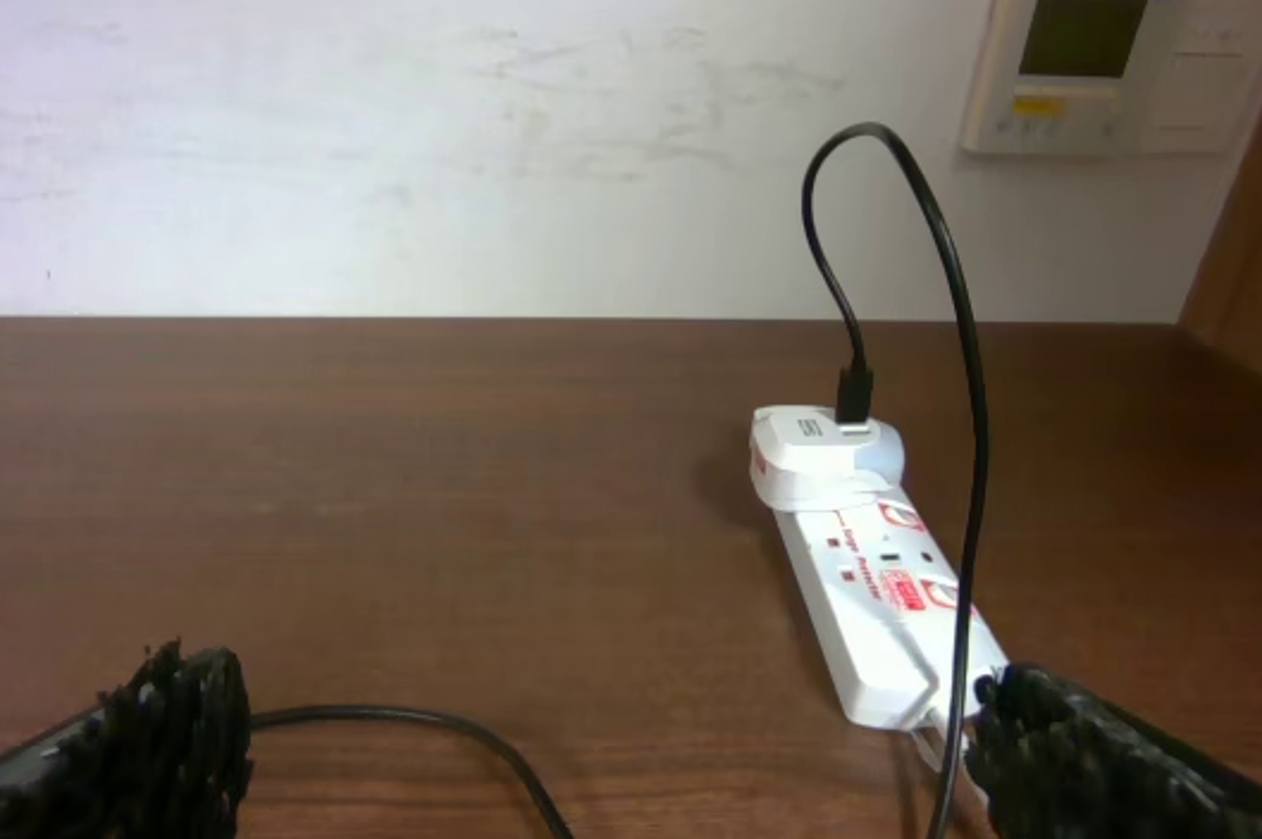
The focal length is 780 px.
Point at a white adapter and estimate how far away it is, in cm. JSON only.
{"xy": [879, 580], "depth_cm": 33.1}
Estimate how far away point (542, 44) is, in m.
0.53
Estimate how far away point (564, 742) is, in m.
0.28
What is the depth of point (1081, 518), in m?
0.42
